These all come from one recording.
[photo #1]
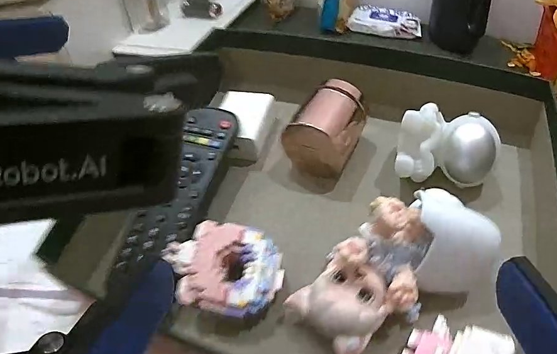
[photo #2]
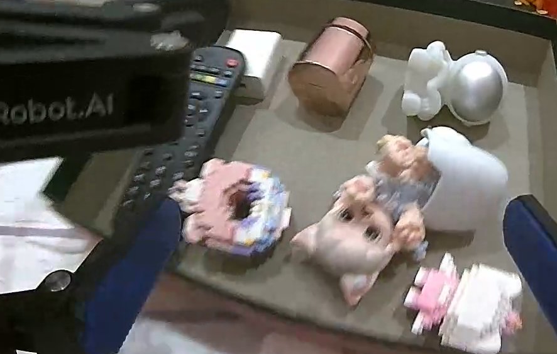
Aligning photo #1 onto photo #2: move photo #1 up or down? up
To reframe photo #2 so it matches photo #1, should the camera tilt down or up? up
